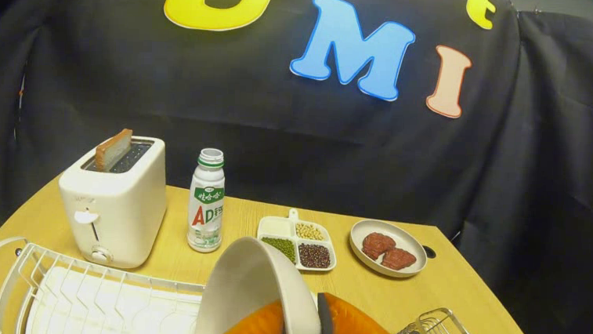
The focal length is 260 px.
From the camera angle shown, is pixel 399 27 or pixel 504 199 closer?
pixel 399 27

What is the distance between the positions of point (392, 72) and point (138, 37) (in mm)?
710

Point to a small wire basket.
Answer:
[437,331]

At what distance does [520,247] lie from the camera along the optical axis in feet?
2.036

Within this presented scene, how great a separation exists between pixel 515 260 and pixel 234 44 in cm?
120.4

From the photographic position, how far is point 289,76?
0.623 metres

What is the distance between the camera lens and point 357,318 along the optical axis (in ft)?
0.318

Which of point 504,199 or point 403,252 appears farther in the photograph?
point 504,199

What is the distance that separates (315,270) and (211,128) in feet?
1.507

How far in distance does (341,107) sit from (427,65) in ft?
1.124

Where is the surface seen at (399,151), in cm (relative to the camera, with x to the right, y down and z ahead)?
(32.4, -6.2, 76.5)

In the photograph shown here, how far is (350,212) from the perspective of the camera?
0.806 metres

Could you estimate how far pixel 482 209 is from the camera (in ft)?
2.664

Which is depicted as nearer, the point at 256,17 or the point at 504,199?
the point at 256,17

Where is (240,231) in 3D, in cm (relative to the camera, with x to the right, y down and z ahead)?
(-11.1, 14.3, 48.1)

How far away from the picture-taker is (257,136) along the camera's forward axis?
26.06 inches

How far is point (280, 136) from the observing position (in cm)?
67.5

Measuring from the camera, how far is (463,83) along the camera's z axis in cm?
72.6

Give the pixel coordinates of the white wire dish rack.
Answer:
(76, 310)
